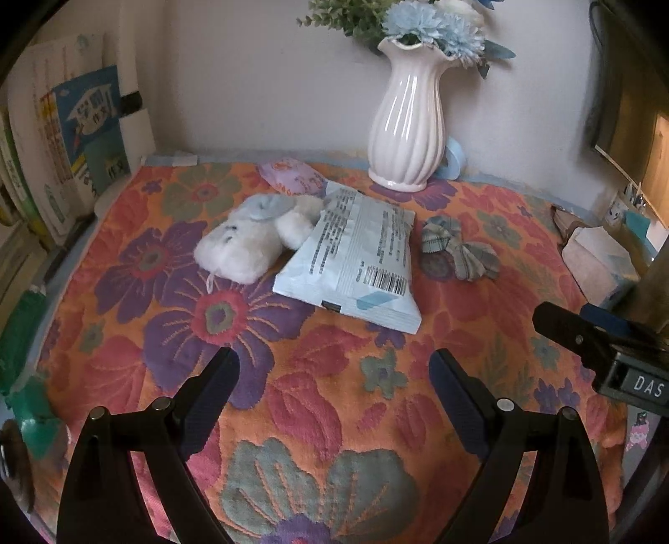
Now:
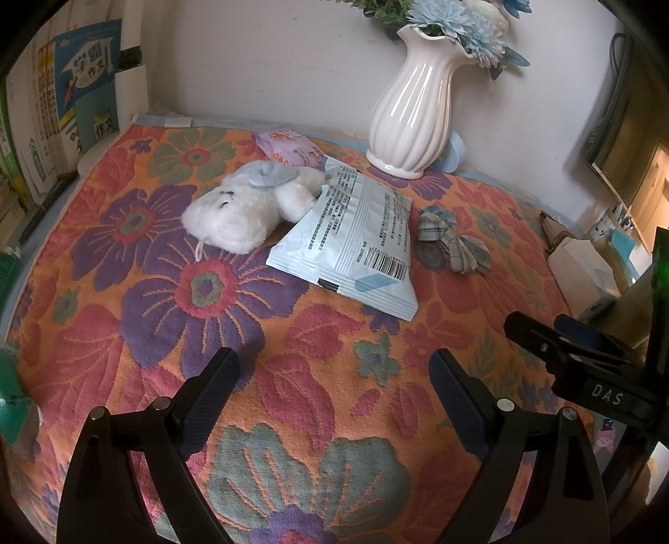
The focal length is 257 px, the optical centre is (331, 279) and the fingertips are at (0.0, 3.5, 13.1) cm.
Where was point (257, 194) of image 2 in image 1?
[257, 227]
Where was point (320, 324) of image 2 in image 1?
[326, 344]
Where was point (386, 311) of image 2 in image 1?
[390, 326]
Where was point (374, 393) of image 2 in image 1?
[380, 407]
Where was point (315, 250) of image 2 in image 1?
[316, 274]
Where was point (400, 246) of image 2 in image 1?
[399, 262]
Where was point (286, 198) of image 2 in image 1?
[285, 227]
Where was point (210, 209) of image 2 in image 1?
[217, 244]
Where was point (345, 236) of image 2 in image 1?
[343, 258]
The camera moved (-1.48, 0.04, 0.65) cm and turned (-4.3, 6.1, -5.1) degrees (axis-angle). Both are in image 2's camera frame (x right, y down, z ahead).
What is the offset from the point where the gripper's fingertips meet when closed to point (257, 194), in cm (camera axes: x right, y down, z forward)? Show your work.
Same point in image 1: (257, 227)
Lens distortion: too large to triangulate
Depth ≈ 13.2 cm
Right of the camera ≈ -4.1 cm
Down from the camera ≈ -4.7 cm
From the fingertips = (right, down, depth) - fingertips = (-4.1, -4.7, 13.2) - (0.0, 3.5, 13.1) = (-4.1, -8.2, 0.1) cm
Would closing now pinch that exact spot? no
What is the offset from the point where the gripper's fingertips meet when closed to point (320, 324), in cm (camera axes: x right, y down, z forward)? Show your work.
Same point in image 1: (326, 344)
Lens distortion: small
With the camera's turn undone = (326, 344) rotated by (4.3, -6.1, 5.1) degrees = (294, 322)
Disparity in x = 294 - 320 = -26 px
Pixels from centre = 294 - 331 = -37 px
Depth = (focal length · move right - pixels from centre · move ahead) / disparity = (257 · (-1.48) - (-37) · 0.65) / (-26) = (-380.36 - (-24.05)) / (-26) = -356.31 / (-26) = 13.7 cm
Right of the camera = (x - centre x) · depth / focal length = (320 - 331) · 13.7 / 257 = -0.6 cm
Down from the camera = (y - centre y) · depth / focal length = (324 - 279) · 13.7 / 257 = 2.4 cm
From the fingertips = (right, down, depth) - fingertips = (-0.6, 2.4, 13.7) - (0.0, 3.5, 13.1) = (-0.6, -1.1, 0.6) cm
Would closing now pinch that exact spot? maybe
